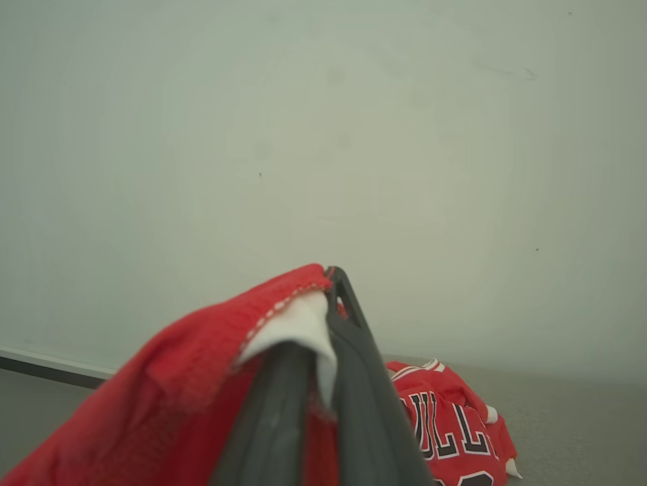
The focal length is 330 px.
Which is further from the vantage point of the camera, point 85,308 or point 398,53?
point 85,308

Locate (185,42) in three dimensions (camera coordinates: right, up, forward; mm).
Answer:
(-249, 362, 625)

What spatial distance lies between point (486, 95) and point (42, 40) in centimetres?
84.2

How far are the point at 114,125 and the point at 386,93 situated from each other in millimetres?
532

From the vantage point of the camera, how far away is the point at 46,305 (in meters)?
0.80

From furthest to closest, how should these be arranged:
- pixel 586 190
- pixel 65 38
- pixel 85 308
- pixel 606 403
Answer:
pixel 85 308
pixel 65 38
pixel 586 190
pixel 606 403

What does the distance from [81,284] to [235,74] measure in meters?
0.59

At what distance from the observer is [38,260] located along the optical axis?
77.3cm

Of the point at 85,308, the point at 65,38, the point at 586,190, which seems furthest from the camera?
the point at 85,308

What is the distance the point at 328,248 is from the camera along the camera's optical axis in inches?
26.58

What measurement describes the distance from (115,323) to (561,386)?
3.106 feet

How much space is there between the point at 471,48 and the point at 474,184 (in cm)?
22.4

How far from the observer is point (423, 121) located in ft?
1.96

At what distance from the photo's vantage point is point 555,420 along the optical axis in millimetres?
442

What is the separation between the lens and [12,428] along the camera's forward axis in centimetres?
67.5

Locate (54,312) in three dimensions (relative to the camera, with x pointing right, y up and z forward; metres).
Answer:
(-0.660, -0.171, 0.800)

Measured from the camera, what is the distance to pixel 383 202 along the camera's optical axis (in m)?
0.64

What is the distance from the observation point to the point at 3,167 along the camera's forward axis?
0.73 m

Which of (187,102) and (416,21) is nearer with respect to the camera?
(416,21)

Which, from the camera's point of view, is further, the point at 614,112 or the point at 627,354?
the point at 627,354

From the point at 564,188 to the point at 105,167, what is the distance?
897 mm

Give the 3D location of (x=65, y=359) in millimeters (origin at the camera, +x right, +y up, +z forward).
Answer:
(-664, -298, 827)

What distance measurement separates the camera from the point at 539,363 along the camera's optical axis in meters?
0.67
